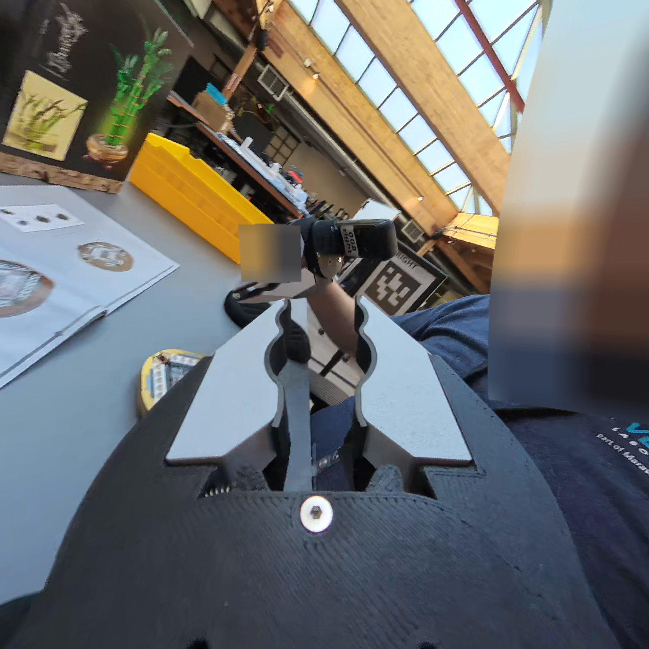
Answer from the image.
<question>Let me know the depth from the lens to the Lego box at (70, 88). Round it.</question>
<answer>31 centimetres</answer>
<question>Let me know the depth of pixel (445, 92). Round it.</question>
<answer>374 centimetres</answer>
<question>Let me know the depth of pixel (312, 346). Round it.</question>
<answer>254 centimetres</answer>
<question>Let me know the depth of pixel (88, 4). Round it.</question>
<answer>28 centimetres</answer>
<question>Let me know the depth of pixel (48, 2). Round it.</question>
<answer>26 centimetres</answer>
